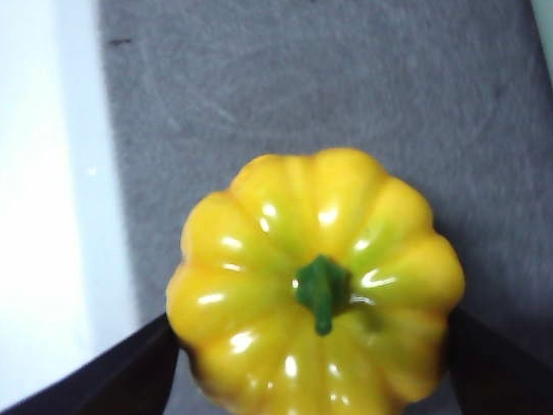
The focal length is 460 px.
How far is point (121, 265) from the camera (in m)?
0.17
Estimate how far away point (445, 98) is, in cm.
16.6
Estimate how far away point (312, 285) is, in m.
0.10
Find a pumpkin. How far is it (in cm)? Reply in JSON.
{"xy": [314, 295], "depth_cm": 9.5}
